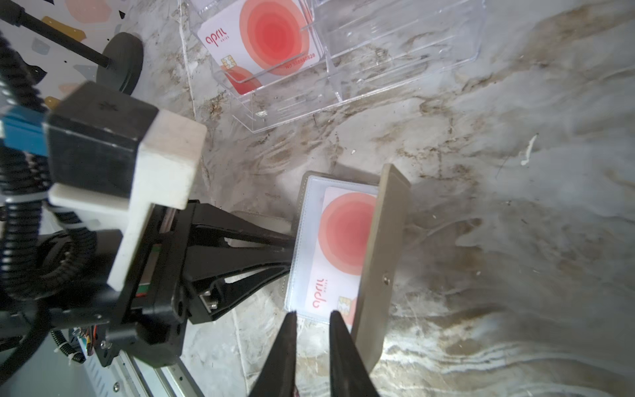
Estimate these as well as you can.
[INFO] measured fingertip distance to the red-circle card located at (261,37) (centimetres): 18.8
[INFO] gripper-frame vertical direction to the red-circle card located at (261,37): up
